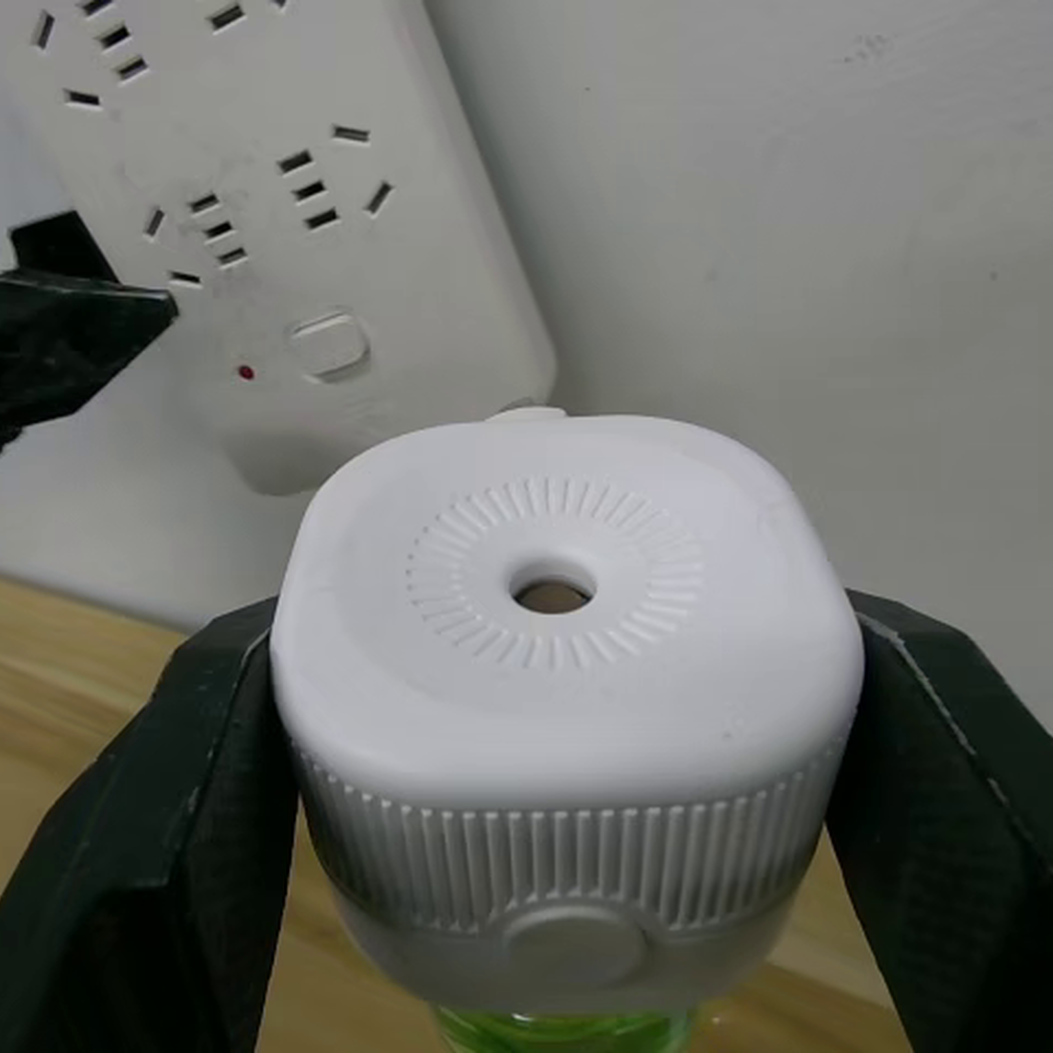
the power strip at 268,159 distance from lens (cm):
17.7
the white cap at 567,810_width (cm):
4.8
